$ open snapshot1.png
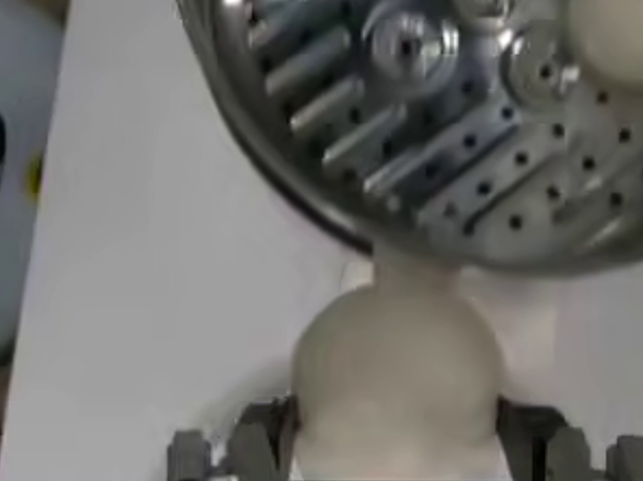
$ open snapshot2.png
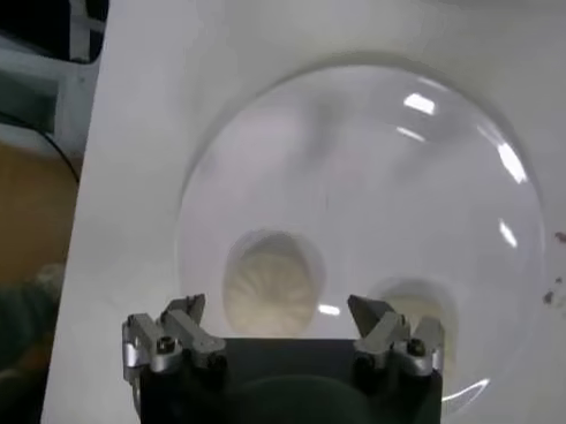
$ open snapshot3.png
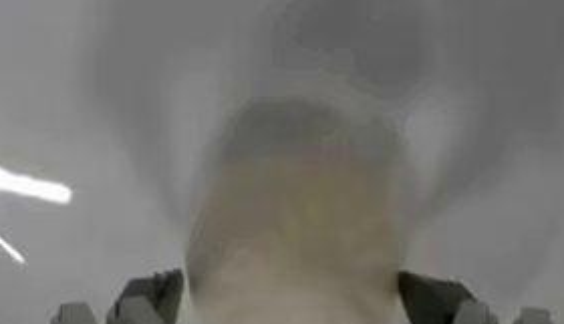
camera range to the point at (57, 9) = 23.1 centimeters
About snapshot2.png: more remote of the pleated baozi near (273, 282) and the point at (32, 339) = the point at (32, 339)
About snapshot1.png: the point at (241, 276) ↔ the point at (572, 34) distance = 26.3 centimeters
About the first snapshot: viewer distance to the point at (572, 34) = 34.8 centimeters
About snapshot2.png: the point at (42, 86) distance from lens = 81.4 centimeters
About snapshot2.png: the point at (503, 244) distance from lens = 34.8 centimeters
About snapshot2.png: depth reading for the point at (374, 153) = 33.9 centimeters
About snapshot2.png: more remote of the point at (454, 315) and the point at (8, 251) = the point at (8, 251)
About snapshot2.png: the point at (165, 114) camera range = 33.6 centimeters
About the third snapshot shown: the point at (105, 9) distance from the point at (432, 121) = 13.1 centimeters
